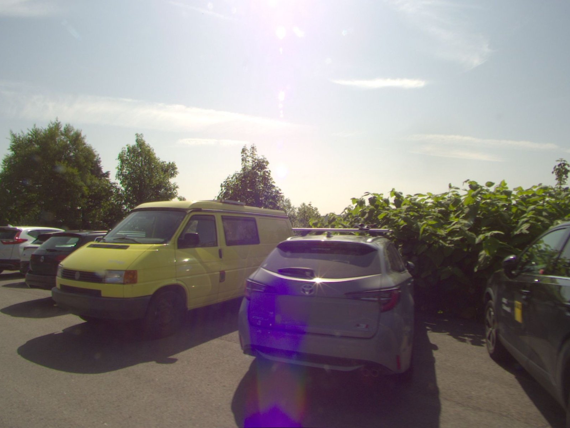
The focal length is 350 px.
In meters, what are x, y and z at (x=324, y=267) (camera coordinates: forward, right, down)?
(3.32, 0.37, 0.49)

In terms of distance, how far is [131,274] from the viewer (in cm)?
441

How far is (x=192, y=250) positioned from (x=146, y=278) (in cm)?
92

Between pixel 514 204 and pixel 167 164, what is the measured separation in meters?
24.4

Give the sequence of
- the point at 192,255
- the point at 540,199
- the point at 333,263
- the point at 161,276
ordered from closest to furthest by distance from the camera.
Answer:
the point at 333,263, the point at 161,276, the point at 192,255, the point at 540,199

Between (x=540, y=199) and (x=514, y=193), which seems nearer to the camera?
(x=540, y=199)

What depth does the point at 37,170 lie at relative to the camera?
22.3 m

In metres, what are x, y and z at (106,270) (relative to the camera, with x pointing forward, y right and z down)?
(4.45, -2.31, 0.70)

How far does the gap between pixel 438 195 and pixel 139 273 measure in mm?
7035

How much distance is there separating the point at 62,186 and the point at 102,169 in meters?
6.14

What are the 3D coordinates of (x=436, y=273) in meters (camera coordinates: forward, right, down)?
(6.89, 2.95, 1.12)

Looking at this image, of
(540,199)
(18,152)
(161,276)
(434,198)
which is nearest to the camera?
(161,276)

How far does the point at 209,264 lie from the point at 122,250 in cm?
135

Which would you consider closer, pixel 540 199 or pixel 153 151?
pixel 540 199

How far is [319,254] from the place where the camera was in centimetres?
351

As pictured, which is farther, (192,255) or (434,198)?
(434,198)

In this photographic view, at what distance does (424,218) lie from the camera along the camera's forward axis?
24.9 ft

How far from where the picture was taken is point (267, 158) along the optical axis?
1501 cm

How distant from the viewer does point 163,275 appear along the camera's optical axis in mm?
4771

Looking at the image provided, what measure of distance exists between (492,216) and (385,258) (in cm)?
440

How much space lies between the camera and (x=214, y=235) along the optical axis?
6.14 metres

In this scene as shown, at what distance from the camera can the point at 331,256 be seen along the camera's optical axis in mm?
3380

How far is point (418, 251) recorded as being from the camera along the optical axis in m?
7.02
